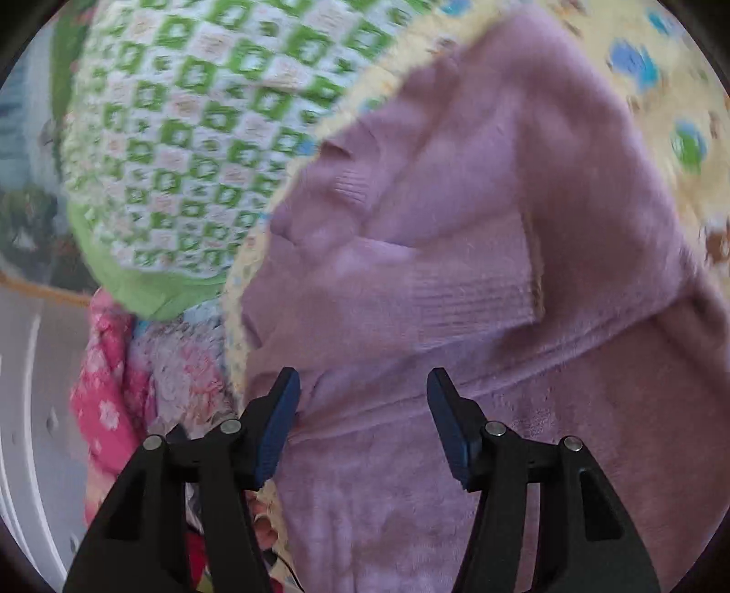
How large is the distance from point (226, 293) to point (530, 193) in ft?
1.81

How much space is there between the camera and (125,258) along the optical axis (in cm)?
38.4

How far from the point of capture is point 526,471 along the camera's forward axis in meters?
0.06

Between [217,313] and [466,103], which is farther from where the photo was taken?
[217,313]

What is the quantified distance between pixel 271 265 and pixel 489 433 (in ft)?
1.03

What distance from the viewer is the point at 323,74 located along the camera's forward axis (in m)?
0.22

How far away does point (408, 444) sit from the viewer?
17.8 cm

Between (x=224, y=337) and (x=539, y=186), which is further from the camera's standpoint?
(x=224, y=337)

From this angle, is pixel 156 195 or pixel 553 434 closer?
pixel 553 434

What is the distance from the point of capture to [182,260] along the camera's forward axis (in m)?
0.44

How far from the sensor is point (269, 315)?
0.33 m

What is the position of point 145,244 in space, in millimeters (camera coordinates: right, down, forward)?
(-373, -98, 371)

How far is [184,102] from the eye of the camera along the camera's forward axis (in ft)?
0.67

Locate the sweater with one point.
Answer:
(479,256)

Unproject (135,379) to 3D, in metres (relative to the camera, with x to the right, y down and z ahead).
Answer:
(-0.606, 0.210, 0.548)

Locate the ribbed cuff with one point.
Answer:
[475,297]

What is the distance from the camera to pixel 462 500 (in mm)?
136

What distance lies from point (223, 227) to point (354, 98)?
0.961 feet

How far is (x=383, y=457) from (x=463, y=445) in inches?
5.76
